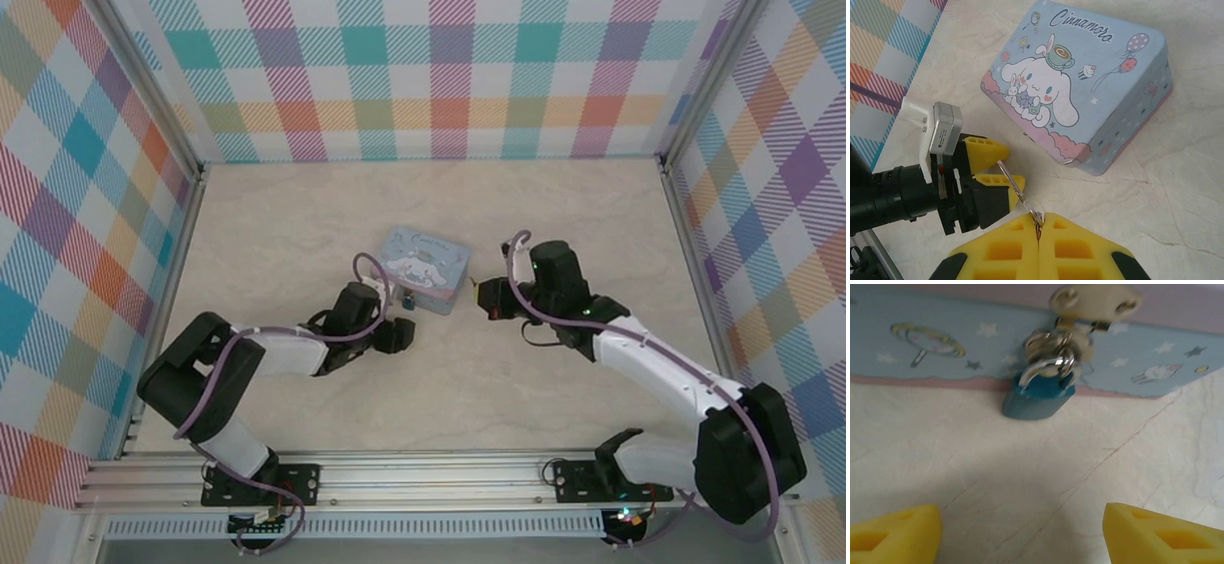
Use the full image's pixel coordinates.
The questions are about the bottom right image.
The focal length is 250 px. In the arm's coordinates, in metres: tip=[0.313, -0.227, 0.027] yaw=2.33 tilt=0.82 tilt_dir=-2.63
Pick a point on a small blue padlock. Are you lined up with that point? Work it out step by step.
Small blue padlock: at (1039, 401)
Spot straight below the gripper: (1014, 516)
Gap right in the image ≈ 0.004 m
Gap up in the image ≈ 0.042 m
Image right, in the arm's axes = (cos(yaw), sin(yaw)) = (cos(2.33), sin(2.33)) = (-0.688, 0.725)
Image up, in the arm's axes = (-sin(yaw), cos(yaw)) = (-0.725, -0.688)
Move = gap right · image right + gap up · image up = 0.004 · (-0.688, 0.725) + 0.042 · (-0.725, -0.688) = (-0.033, -0.026) m
Target = tip + move = (0.313, -0.227) + (-0.033, -0.026) = (0.280, -0.253) m
Distance to move = √((-0.033)² + (-0.026)²) = 0.042 m
Lined up (within 0.02 m)? 0.042 ≥ 0.02, so no
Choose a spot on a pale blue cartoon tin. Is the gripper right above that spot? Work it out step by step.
Pale blue cartoon tin: at (903, 342)
Spot straight below the gripper: (1014, 516)
Gap right in the image ≈ -0.044 m
Gap up in the image ≈ 0.051 m
Image right, in the arm's axes = (cos(yaw), sin(yaw)) = (cos(2.33), sin(2.33)) = (-0.688, 0.725)
Image up, in the arm's axes = (-sin(yaw), cos(yaw)) = (-0.725, -0.688)
Move = gap right · image right + gap up · image up = -0.044 · (-0.688, 0.725) + 0.051 · (-0.725, -0.688) = (-0.007, -0.067) m
Target = tip + move = (0.313, -0.227) + (-0.007, -0.067) = (0.306, -0.294) m
Distance to move = √((-0.007)² + (-0.067)²) = 0.067 m
Lined up (within 0.02 m)? 0.067 ≥ 0.02, so no
